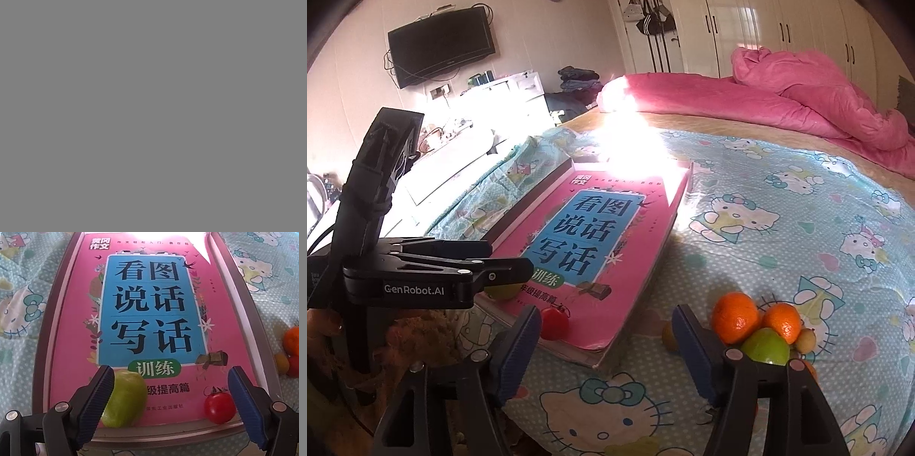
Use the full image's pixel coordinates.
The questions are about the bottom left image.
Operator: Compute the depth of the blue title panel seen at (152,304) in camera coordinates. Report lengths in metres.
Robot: 0.215 metres.
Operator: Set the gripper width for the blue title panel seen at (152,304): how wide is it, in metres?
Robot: 0.115 metres.
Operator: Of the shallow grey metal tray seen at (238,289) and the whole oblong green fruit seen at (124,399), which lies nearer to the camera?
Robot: The whole oblong green fruit.
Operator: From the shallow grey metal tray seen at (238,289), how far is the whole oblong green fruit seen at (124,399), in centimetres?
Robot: 18.7 centimetres.
